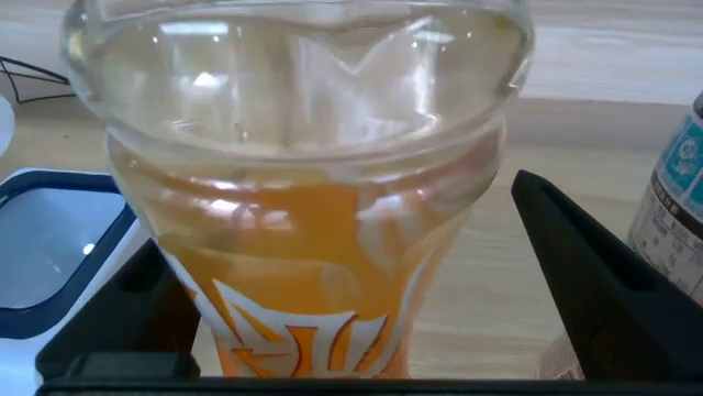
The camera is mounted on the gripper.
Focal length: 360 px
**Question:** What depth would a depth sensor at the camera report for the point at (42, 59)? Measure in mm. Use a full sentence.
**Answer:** The point at (42, 59) sits 500 millimetres from the camera.

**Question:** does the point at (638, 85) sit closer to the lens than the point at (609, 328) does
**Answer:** No.

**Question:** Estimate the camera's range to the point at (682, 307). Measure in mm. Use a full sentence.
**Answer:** The camera sees the point at (682, 307) at a depth of 71 millimetres.

